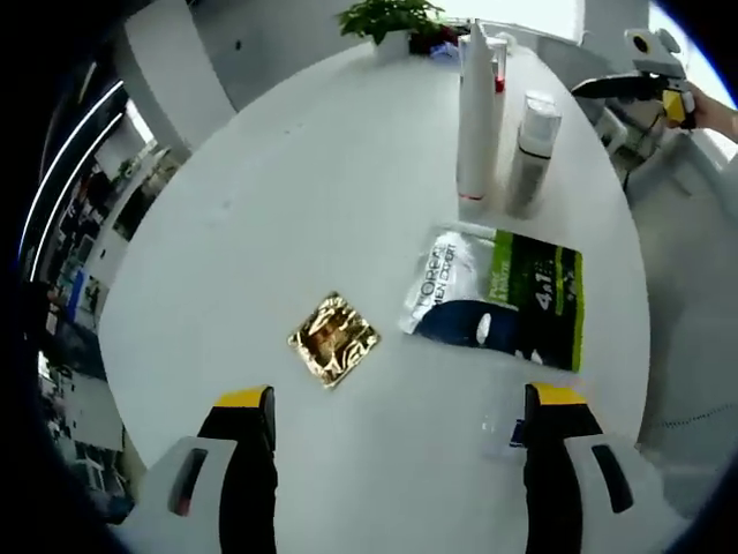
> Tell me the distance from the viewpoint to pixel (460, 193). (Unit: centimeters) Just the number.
20.0
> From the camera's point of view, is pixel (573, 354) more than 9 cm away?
Yes
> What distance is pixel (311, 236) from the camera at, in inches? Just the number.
9.9
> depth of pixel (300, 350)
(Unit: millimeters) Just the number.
196
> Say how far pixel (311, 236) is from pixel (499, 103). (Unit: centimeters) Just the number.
22.6
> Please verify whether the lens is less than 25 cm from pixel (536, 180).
Yes
